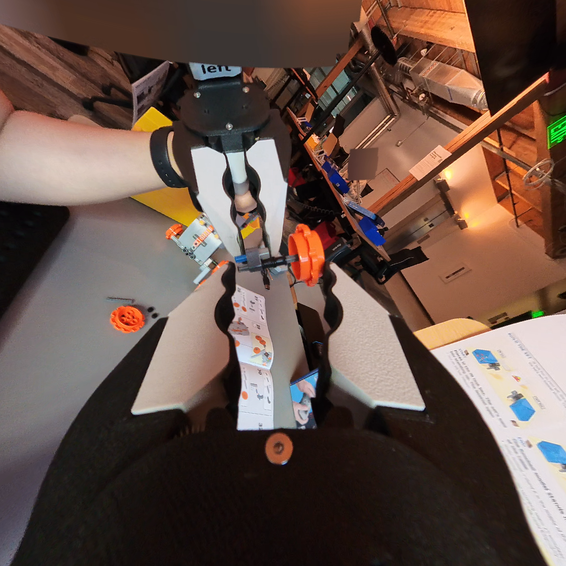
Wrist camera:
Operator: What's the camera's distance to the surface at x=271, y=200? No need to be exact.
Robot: 18 cm.
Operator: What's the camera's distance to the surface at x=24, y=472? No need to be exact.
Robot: 20 cm.
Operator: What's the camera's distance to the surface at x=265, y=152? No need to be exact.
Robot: 19 cm.
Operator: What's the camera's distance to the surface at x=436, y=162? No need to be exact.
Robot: 307 cm.
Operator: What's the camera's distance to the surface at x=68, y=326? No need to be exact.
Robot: 28 cm.
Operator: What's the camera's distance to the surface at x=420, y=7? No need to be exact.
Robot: 440 cm.
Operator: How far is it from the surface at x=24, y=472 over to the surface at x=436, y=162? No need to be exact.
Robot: 400 cm.
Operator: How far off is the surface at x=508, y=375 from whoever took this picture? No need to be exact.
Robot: 37 cm.
